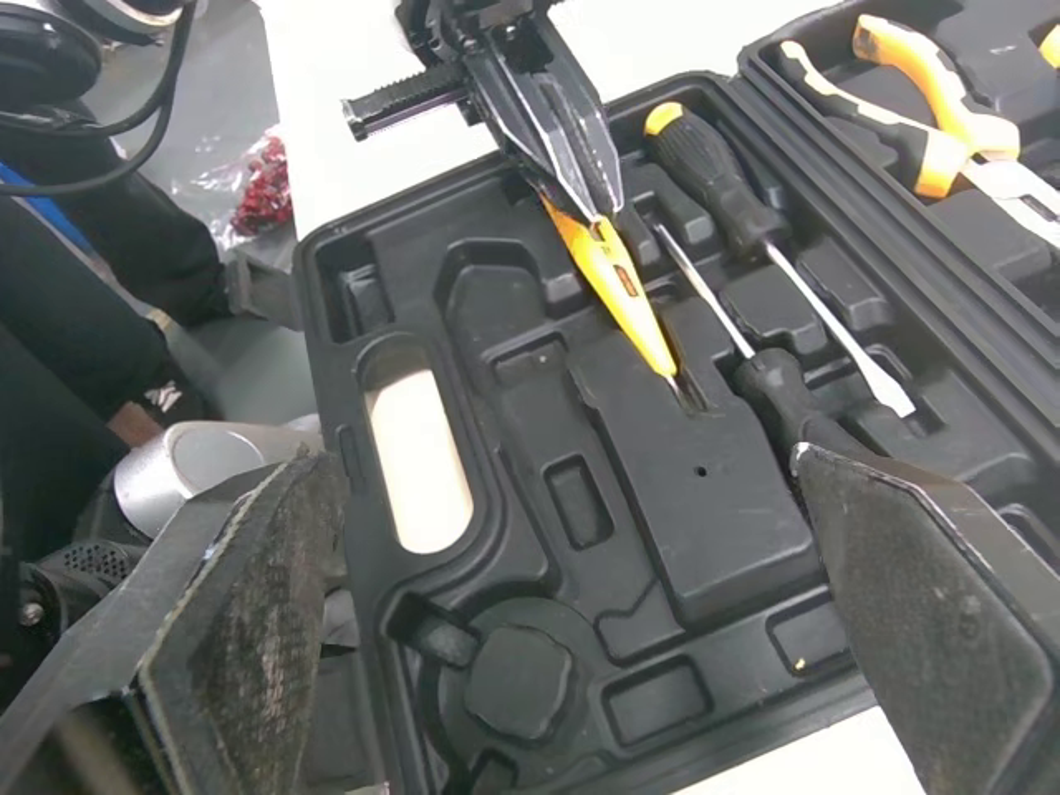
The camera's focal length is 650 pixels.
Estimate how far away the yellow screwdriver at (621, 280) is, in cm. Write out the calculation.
Actual size ~ 1.6 cm
Edges: (598, 294), (637, 272)
Size in pixels = sqrt((637 - 598)**2 + (294 - 272)**2) = 45 px
Depth = focal length * actual size / size in pixels = 650 * 1.6 / 45 = 23.1 cm
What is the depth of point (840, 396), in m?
0.191
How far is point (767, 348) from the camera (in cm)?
20.3
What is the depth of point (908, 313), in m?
0.189
